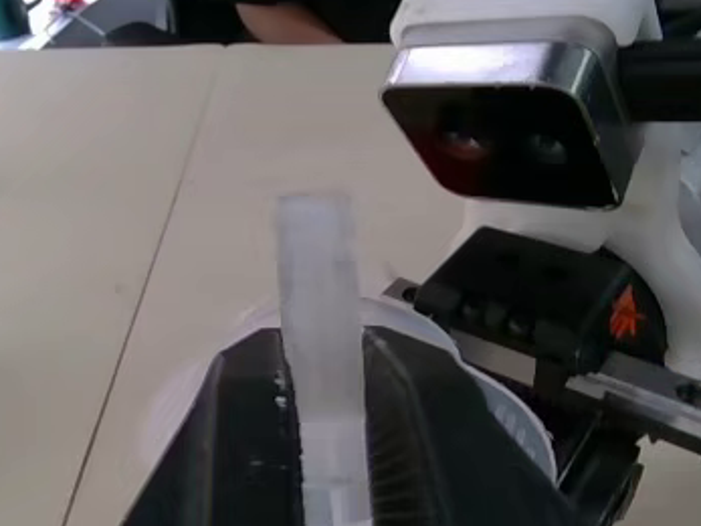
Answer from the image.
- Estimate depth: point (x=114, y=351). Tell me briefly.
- It's 42.4 cm away.
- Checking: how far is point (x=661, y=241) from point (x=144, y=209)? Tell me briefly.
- Close to 40.6 cm.
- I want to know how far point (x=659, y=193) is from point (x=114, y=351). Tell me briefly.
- Estimated: 31.8 cm.
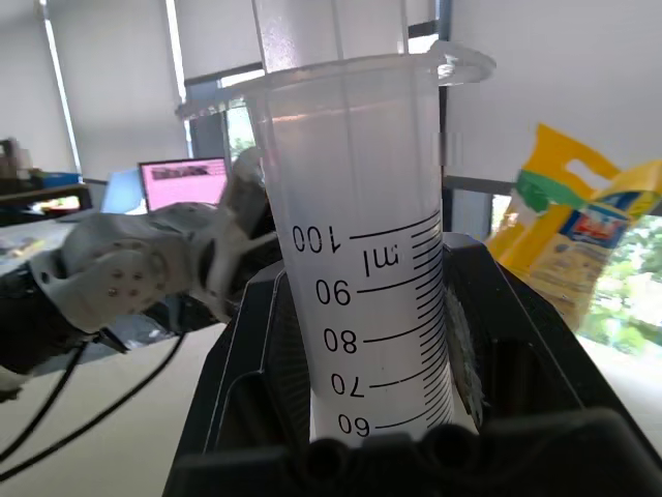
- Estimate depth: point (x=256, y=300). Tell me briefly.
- It's 7.6 cm away.
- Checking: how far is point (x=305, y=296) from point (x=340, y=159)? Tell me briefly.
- Close to 2.7 cm.
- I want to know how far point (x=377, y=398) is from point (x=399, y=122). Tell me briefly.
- Estimated: 5.4 cm.
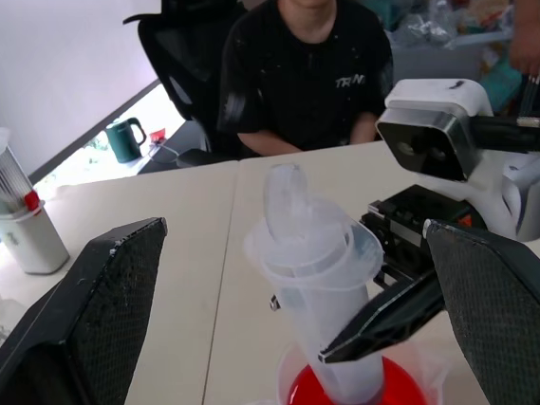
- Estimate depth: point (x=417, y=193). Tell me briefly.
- It's 20.6 cm away.
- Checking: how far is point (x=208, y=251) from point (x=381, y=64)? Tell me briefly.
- Close to 78.6 cm.
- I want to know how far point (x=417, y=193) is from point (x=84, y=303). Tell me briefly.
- Estimated: 18.4 cm.
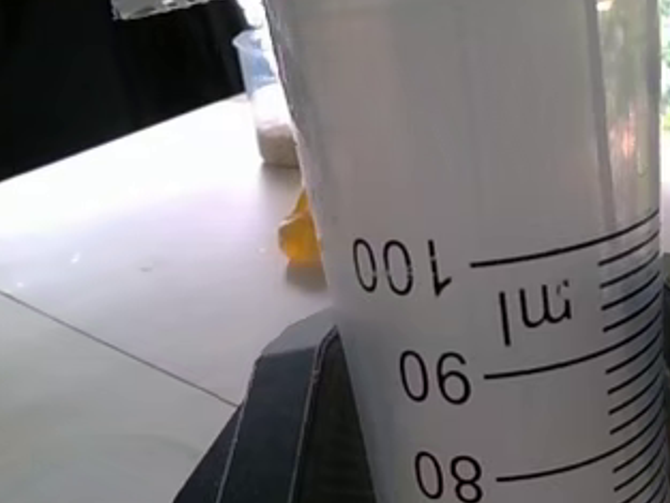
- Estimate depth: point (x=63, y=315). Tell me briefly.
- It's 48.6 cm away.
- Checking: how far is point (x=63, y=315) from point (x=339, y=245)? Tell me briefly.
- Close to 43.7 cm.
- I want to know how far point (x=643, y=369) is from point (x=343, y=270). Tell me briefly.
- Estimated: 3.0 cm.
